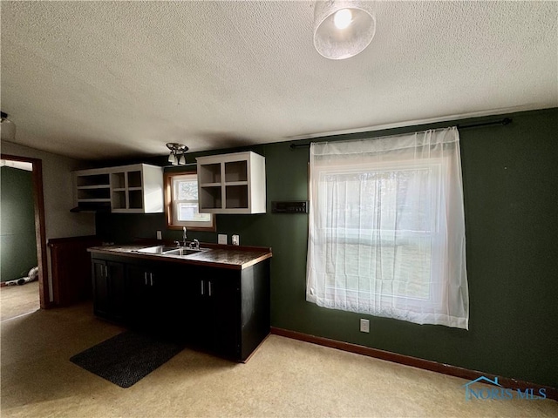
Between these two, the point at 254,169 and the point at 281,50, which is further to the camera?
the point at 254,169

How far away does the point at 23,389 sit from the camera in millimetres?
1800

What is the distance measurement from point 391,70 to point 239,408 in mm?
2525

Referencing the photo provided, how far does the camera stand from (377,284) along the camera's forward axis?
2.12 m

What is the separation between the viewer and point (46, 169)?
3309 mm

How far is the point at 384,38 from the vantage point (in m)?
1.06

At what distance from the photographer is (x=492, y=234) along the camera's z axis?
1.84 meters

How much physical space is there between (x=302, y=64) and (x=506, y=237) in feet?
6.93

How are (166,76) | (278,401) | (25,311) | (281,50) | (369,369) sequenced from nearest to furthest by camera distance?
(281,50), (166,76), (278,401), (369,369), (25,311)

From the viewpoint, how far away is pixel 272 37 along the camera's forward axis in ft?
3.51

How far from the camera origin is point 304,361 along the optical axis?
2141 mm

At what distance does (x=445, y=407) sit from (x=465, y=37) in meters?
2.41

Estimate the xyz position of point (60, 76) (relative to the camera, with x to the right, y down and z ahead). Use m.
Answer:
(-1.43, -0.87, 1.43)

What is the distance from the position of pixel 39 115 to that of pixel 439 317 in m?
4.11

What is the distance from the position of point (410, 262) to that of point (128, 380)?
106 inches

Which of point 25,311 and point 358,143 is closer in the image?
point 358,143

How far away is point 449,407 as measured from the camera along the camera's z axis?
1.63 metres

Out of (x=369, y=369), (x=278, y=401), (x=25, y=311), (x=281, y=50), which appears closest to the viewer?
(x=281, y=50)

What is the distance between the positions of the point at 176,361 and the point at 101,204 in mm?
2760

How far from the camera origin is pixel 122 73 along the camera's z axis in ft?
4.50

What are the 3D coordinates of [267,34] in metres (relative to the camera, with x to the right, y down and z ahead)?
(-0.06, -0.84, 1.05)

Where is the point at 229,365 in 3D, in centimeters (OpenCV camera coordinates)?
(-47, 150, 210)
